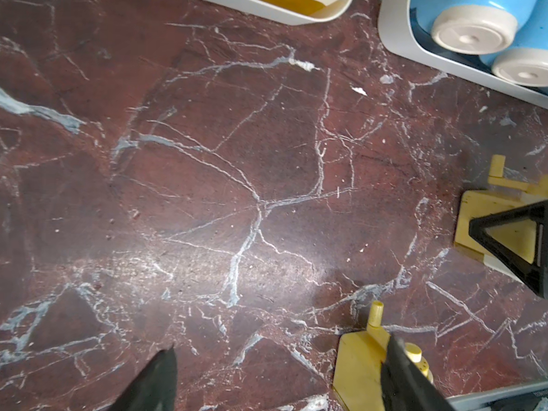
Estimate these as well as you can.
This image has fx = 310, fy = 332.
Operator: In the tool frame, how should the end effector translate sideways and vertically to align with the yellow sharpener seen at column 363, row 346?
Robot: right 7.5 cm, down 15.3 cm
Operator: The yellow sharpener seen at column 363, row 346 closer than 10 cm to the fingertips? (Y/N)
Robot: N
